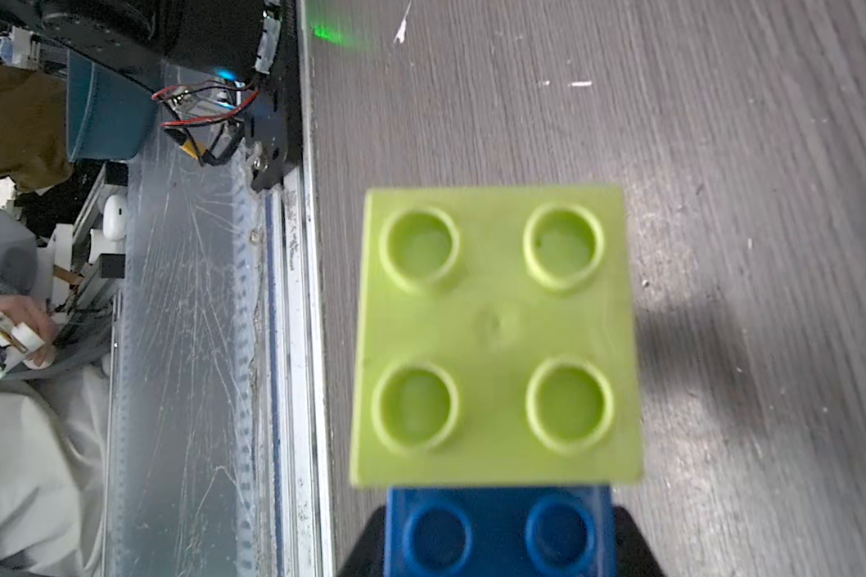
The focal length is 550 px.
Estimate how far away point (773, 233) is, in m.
0.144
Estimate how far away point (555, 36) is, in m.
0.205
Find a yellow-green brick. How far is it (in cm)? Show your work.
Position in the image: (497, 394)
Edge pixels: (358, 338), (633, 333)
Apparent size = sqrt((633 - 358)**2 + (338 - 333)**2) = 275 px
Actual size ~ 3.5 cm
Distance from the camera = focal length * actual size / apparent size = 550 * 3.5 / 275 = 7.0 cm
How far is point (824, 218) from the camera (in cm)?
13.5
